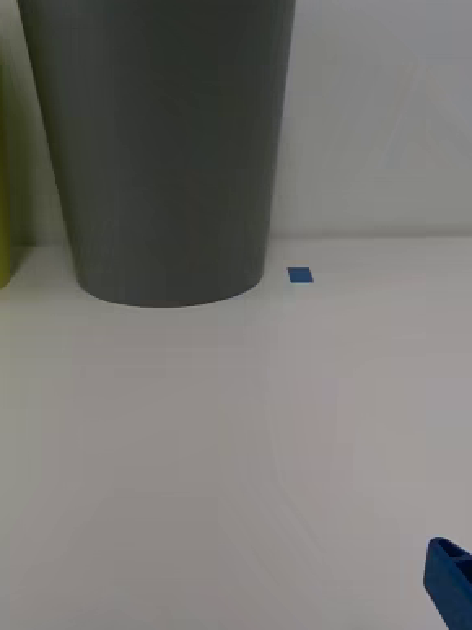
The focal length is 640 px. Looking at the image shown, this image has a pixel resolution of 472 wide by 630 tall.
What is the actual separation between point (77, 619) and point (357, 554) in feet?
0.36

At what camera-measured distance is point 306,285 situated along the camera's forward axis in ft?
1.72

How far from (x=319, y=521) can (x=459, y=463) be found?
0.08 metres

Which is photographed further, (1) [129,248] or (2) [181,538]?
(1) [129,248]

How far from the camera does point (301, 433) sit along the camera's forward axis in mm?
323

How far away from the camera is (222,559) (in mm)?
241

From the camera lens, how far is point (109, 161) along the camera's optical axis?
0.43 metres

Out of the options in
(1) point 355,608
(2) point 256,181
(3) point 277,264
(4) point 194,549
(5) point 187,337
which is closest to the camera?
(1) point 355,608

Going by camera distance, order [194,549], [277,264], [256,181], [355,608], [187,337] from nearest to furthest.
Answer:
[355,608], [194,549], [187,337], [256,181], [277,264]

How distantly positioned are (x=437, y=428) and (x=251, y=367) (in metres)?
0.12

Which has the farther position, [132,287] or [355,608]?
[132,287]

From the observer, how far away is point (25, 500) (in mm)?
270

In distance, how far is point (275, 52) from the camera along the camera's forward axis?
0.44m

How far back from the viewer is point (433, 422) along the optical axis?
0.34 meters

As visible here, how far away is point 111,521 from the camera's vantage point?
0.26 metres

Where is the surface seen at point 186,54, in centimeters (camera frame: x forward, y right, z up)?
(40.2, -3.1, 15.7)

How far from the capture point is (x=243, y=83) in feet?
1.40

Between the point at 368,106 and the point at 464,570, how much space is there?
0.53m

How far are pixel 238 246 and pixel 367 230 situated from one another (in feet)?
0.71

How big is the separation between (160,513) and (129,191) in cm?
24.7

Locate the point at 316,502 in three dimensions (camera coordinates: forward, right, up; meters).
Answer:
(0.274, 0.035, -0.081)

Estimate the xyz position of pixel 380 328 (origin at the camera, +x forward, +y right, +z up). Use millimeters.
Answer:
(448, 98, -10)

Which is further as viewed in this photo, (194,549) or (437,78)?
(437,78)
